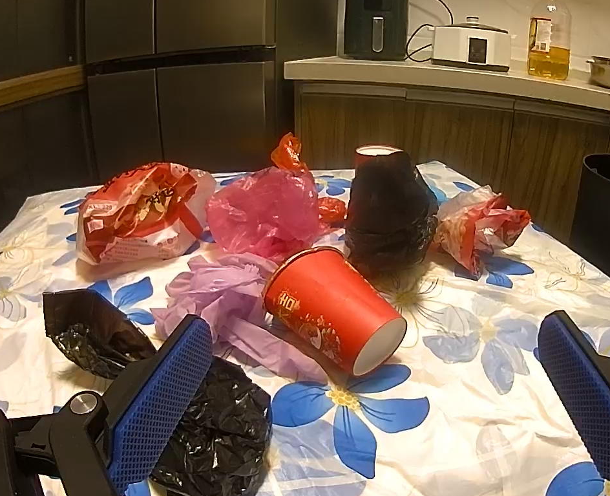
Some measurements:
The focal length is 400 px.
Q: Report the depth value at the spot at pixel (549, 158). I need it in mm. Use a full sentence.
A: The spot at pixel (549, 158) lies at roughly 920 millimetres from the camera.
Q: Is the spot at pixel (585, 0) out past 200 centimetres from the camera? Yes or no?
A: No.
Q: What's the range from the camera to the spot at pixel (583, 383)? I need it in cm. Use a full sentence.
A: The distance from the camera to the spot at pixel (583, 383) is 7.4 centimetres.
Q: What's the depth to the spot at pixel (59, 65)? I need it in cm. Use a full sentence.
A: The camera is separated from the spot at pixel (59, 65) by 112.8 centimetres.
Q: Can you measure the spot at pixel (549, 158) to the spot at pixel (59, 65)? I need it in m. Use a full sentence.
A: Taking depth into account, the spot at pixel (549, 158) and the spot at pixel (59, 65) are 1.632 metres apart.
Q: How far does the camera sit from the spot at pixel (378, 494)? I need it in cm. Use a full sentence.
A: The spot at pixel (378, 494) has a depth from the camera of 18.7 centimetres.
